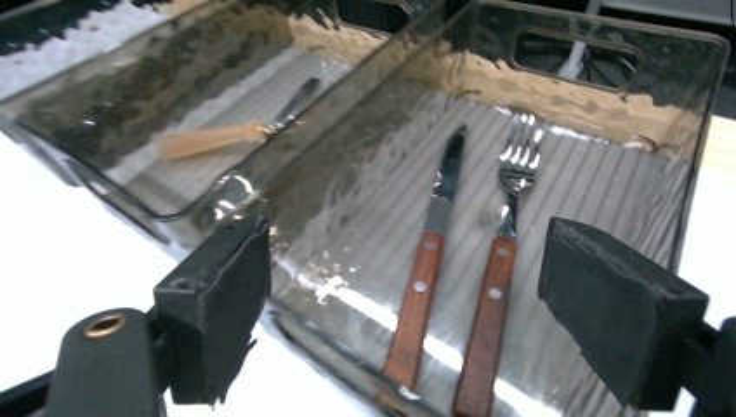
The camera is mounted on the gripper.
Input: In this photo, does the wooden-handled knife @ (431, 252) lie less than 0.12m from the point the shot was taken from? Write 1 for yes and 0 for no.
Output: 0
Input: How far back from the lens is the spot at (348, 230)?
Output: Roughly 0.242m.
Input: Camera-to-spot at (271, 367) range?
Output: Roughly 0.192m.
